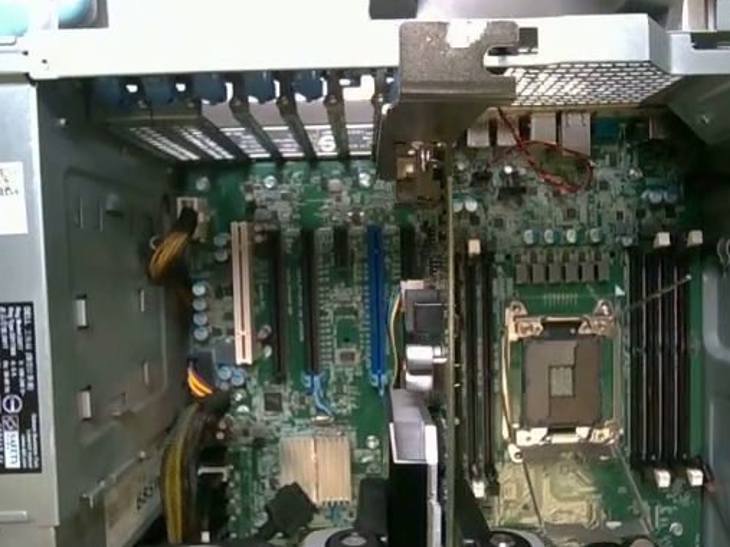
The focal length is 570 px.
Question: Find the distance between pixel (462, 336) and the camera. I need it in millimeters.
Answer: 354

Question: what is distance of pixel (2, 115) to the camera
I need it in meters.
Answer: 0.205

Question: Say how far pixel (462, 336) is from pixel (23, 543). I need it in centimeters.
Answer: 24.6

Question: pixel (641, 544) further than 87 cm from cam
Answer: No

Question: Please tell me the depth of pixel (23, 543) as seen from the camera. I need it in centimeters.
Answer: 21.0

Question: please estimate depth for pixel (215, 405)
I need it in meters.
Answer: 0.290

